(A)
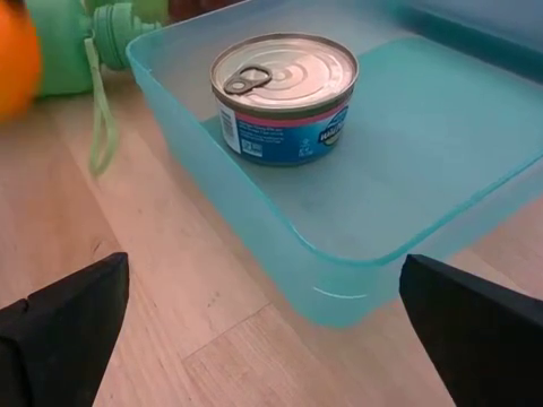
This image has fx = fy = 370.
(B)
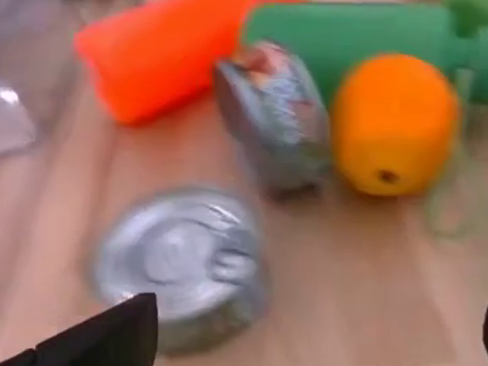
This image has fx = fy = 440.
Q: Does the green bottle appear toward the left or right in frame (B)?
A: Right.
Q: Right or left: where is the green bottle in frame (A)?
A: Left.
